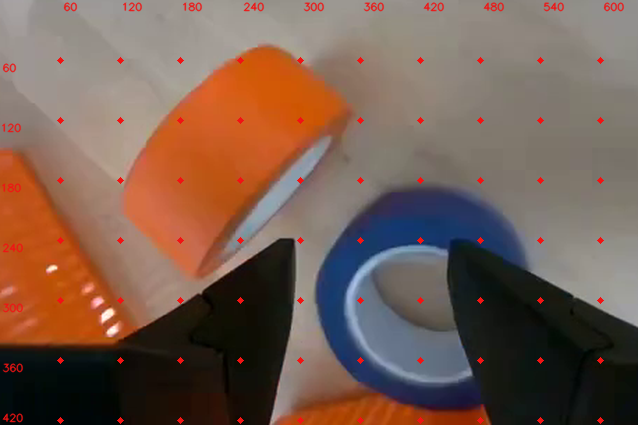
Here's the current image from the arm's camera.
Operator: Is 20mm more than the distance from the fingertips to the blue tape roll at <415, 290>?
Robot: no
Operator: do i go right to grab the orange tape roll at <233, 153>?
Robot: no
